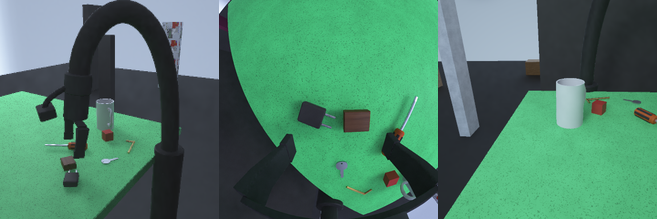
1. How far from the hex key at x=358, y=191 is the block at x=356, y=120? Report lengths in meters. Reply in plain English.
0.222 metres
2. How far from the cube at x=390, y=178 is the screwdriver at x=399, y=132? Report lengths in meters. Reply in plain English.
0.129 metres
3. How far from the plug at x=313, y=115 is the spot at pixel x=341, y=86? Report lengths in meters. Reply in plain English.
0.068 metres
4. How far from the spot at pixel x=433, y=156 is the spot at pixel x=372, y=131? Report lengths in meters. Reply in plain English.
0.310 metres
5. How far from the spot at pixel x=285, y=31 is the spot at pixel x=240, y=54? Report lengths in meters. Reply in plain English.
0.146 metres
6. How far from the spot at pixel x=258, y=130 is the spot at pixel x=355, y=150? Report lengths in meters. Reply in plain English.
0.584 metres
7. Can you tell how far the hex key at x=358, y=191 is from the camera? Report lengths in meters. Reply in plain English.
Looks like 0.207 metres.
